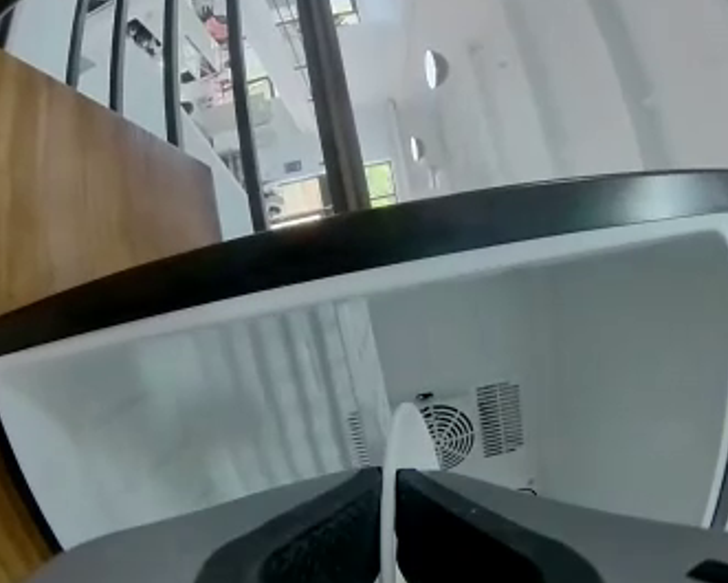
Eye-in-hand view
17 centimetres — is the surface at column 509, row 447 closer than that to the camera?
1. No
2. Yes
1
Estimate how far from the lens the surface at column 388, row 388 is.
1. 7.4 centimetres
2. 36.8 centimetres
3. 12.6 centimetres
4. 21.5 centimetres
2
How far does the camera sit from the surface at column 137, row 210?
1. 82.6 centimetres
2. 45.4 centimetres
2
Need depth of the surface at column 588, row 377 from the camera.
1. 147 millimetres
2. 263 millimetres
2
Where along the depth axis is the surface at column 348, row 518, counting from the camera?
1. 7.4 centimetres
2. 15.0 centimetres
1
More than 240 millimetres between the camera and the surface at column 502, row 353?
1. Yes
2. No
1
